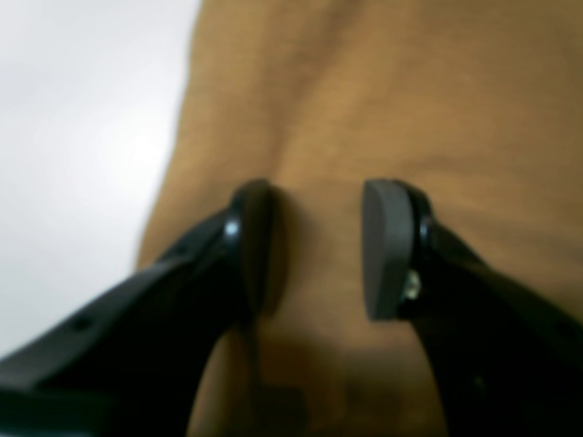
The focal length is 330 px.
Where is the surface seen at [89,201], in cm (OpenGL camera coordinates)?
(-6.7, 0.6, -11.7)

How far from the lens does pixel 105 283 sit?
0.379ft

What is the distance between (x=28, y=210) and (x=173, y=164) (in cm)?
5.1

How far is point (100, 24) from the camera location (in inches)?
4.58

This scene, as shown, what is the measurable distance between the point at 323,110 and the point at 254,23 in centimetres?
3.8

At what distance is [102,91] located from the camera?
117 mm

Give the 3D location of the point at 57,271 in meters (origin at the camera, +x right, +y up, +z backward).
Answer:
(-0.078, -0.018, -0.117)

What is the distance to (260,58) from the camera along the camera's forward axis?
11.6cm

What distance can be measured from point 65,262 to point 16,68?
0.221ft

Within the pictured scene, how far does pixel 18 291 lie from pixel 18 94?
2.61 inches

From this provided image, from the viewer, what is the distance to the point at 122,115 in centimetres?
11.6

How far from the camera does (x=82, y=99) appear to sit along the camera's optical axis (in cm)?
11.7

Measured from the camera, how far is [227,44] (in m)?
0.116

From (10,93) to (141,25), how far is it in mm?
50

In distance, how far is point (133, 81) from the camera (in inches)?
4.56

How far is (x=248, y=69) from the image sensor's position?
11.6cm

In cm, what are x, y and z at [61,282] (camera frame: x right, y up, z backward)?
(-7.6, -2.2, -11.7)
